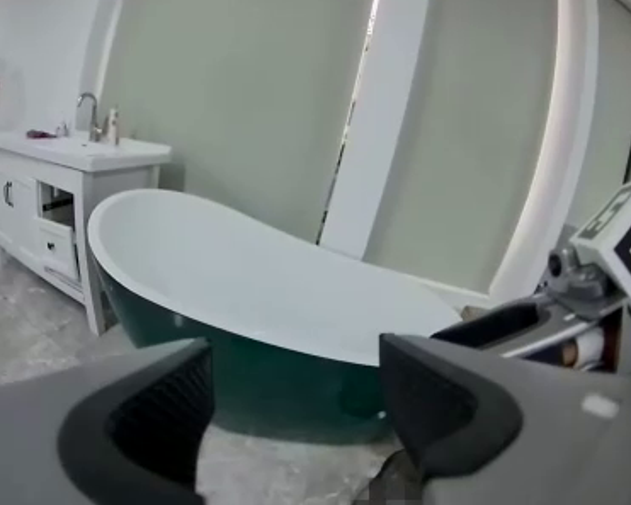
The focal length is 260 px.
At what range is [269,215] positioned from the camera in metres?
1.269

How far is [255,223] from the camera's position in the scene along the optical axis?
3.587 feet

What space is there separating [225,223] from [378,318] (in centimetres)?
75.9

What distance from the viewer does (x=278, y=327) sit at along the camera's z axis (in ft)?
3.674

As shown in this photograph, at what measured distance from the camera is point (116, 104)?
1.105 m

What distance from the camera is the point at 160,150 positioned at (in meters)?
1.006

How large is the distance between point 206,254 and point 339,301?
59.4cm

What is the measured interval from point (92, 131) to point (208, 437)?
59.55 inches

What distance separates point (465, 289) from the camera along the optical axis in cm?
135.9

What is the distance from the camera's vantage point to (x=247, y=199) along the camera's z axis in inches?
49.21

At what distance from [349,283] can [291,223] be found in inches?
16.71

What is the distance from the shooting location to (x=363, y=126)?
0.965 meters

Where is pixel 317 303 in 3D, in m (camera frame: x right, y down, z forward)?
(0.009, 0.218, 1.095)

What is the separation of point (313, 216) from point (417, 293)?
590 mm

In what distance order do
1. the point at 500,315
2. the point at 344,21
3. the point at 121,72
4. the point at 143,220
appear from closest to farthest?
the point at 500,315, the point at 143,220, the point at 344,21, the point at 121,72

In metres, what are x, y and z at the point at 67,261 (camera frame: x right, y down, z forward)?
(-0.971, 0.068, 0.754)

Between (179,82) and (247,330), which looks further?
(179,82)

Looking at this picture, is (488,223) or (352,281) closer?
(352,281)

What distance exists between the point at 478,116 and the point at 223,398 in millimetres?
1536

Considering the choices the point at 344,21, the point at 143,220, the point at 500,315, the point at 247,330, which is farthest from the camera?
the point at 344,21

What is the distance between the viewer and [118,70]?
1.026 m

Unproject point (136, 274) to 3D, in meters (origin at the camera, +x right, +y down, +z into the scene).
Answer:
(-0.558, 0.084, 0.702)

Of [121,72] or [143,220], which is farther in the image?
[121,72]
